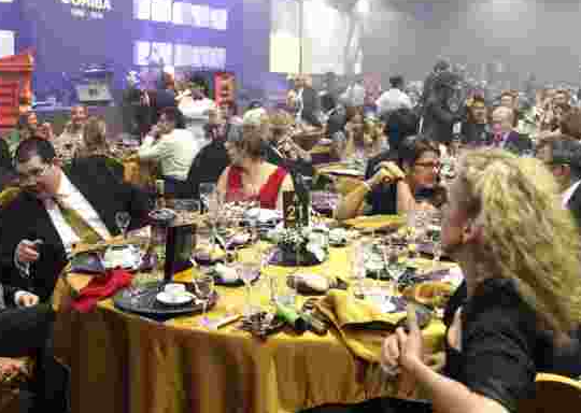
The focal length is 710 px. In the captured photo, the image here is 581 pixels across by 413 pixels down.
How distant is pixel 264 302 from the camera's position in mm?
2355

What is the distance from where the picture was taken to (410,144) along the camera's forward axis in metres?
4.12

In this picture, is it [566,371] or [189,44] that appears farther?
[189,44]

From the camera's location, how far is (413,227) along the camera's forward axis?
3.17m

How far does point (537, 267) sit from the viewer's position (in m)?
1.61

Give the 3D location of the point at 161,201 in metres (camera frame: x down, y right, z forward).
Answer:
(-0.03, -0.80, 4.36)

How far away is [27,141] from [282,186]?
148 centimetres

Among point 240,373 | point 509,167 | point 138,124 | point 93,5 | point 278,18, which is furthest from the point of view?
point 278,18

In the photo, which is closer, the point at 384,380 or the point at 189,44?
the point at 384,380

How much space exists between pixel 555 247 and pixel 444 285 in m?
0.85

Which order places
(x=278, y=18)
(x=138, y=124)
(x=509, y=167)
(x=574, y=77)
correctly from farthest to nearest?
(x=278, y=18)
(x=574, y=77)
(x=138, y=124)
(x=509, y=167)

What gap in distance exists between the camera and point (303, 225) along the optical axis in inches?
127

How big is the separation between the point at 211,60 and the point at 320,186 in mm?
12020

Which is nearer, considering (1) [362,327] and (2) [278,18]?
(1) [362,327]

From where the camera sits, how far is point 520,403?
1470 mm

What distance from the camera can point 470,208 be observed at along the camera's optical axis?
1.71 metres

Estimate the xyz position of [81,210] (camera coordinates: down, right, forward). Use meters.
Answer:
(0.02, -1.09, 3.66)

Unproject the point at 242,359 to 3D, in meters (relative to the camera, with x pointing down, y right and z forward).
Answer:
(0.45, -0.14, 2.11)

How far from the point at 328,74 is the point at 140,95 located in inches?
362

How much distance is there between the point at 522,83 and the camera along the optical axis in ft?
53.5

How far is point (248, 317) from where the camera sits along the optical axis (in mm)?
2182

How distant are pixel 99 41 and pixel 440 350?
40.8ft

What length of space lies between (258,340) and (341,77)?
18048 millimetres
